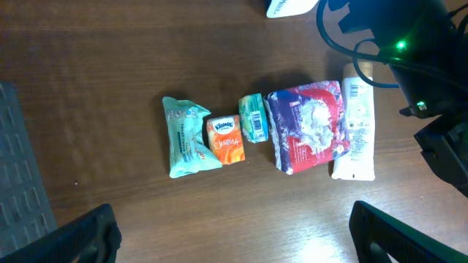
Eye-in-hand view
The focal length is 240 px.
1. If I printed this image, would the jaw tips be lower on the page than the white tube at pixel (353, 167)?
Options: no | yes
yes
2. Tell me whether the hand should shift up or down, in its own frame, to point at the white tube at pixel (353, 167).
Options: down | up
down
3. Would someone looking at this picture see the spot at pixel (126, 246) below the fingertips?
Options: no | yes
yes
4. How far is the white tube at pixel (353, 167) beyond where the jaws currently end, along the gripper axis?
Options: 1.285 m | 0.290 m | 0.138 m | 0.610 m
0.290 m
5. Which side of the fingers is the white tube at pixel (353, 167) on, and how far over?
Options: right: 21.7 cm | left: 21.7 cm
right: 21.7 cm
